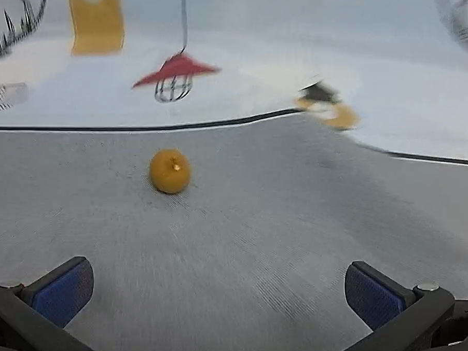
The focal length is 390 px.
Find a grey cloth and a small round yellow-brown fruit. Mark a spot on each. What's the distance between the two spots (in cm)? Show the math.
Grey cloth: at (230, 271), depth ~ 20.5 cm
Small round yellow-brown fruit: at (169, 166), depth ~ 24.2 cm
Offset in the image plane ~ 6.8 cm
Depth offset = 24.2 - 20.5 = 3.7 cm
Straight-line distance = sqrt(offset in the image plane**2 + depth offset**2) = sqrt(6.8**2 + 3.7**2) = 7.7 cm
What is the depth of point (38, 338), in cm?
6.6
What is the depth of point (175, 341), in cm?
17.5
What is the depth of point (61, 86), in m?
0.350
